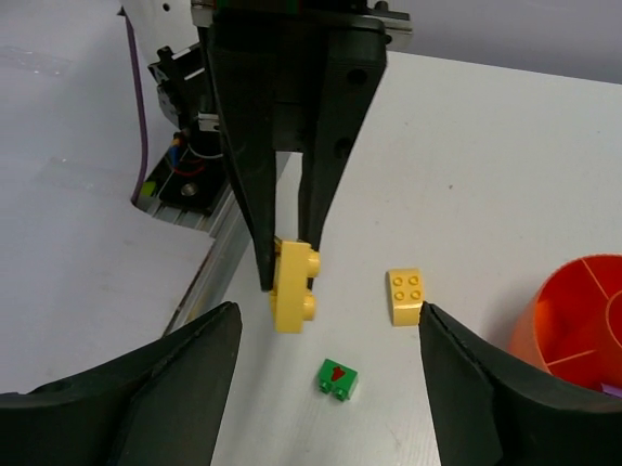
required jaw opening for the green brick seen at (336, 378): 3 centimeters
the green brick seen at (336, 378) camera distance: 37 centimeters
